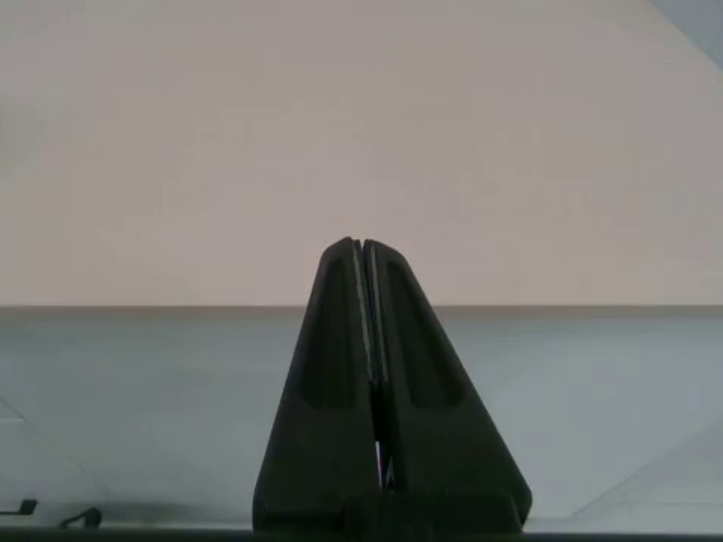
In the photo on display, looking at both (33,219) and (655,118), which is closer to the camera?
(33,219)

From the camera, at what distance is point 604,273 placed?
1.304 ft

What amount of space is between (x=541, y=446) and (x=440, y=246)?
35.3 centimetres

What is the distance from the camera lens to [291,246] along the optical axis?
0.39 metres

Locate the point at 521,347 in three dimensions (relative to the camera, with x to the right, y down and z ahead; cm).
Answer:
(13.2, 6.3, 42.3)

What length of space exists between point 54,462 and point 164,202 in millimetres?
474

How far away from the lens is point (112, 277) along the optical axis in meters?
0.36

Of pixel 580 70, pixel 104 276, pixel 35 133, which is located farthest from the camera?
pixel 580 70

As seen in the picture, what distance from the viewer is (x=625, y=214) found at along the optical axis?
438mm

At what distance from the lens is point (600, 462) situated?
26.72 inches

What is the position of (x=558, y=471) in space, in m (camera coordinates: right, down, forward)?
(0.269, 0.278, 0.702)

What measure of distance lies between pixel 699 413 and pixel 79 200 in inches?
25.59

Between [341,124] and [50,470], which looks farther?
[50,470]

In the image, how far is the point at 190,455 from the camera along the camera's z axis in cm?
63.7

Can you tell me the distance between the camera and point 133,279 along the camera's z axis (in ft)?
1.19

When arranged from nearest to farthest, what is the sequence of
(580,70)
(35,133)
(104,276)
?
(104,276) < (35,133) < (580,70)

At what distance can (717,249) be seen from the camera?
1.372ft

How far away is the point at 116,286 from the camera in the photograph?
356 mm

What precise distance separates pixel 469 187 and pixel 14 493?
33.45 inches

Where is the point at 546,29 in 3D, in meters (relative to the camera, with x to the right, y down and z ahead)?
(0.237, -0.313, 0.656)

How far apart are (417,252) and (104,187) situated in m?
0.28

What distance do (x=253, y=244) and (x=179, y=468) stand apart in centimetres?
44.5
